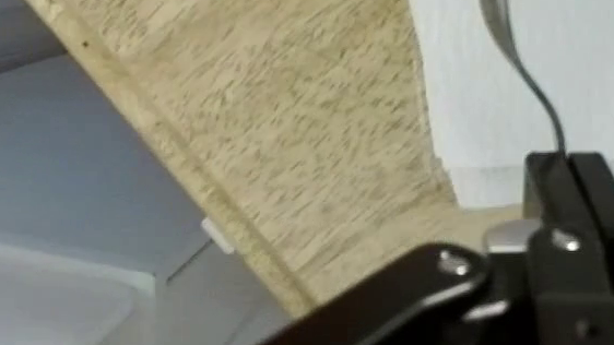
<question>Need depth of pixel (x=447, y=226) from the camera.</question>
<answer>About 0.275 m.</answer>
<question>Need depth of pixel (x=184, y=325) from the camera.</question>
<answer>About 0.484 m.</answer>
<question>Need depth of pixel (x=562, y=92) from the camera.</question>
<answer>About 0.240 m.</answer>
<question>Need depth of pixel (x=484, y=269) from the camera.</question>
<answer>About 0.119 m.</answer>
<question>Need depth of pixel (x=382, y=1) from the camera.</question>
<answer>About 0.257 m.</answer>
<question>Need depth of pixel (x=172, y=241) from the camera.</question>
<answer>About 0.491 m.</answer>
